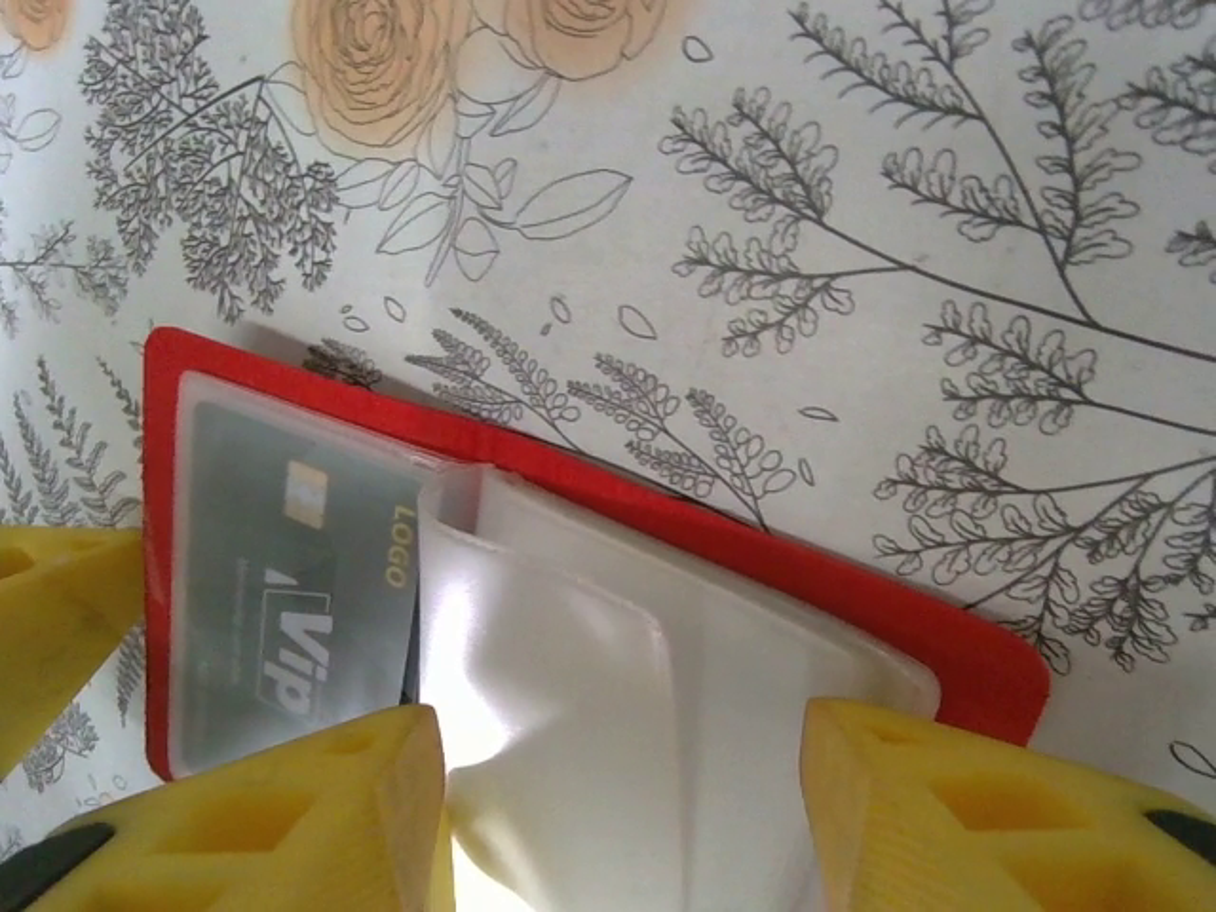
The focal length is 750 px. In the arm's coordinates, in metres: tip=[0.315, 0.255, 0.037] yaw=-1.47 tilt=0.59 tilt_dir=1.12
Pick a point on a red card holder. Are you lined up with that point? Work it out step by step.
Red card holder: pixel (994, 679)
Where the gripper would land: (664, 698)
Offset right in the picture ≈ 0.041 m
Offset up in the picture ≈ 0.007 m
Picture right, in the arm's axes = (cos(yaw), sin(yaw)) = (cos(-1.47), sin(-1.47)) = (0.101, -0.995)
Picture up, in the arm's axes = (-sin(yaw), cos(yaw)) = (0.995, 0.101)
Move = offset right × picture right + offset up × picture up = 0.041 × (0.101, -0.995) + 0.007 × (0.995, 0.101) = (0.011, -0.040) m
New position = tip + move = (0.315, 0.255) + (0.011, -0.040) = (0.326, 0.215) m
Distance to move = √(0.011² + (-0.040)²) = 0.041 m
Lined up (within 0.02 m)? 0.041 ≥ 0.02, so no
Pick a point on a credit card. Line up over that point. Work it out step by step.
Credit card: pixel (297, 580)
Where the gripper would land: (664, 698)
Offset right in the picture ≈ -0.073 m
Offset up in the picture ≈ 0.007 m
Picture right, in the arm's axes = (cos(yaw), sin(yaw)) = (cos(-1.47), sin(-1.47)) = (0.101, -0.995)
Picture up, in the arm's axes = (-sin(yaw), cos(yaw)) = (0.995, 0.101)
Move = offset right × picture right + offset up × picture up = -0.073 × (0.101, -0.995) + 0.007 × (0.995, 0.101) = (0.000, 0.073) m
New position = tip + move = (0.315, 0.255) + (0.000, 0.073) = (0.315, 0.328) m
Distance to move = √(0.000² + 0.073²) = 0.073 m
Lined up before moving (within 0.02 m)? 0.073 ≥ 0.02, so no
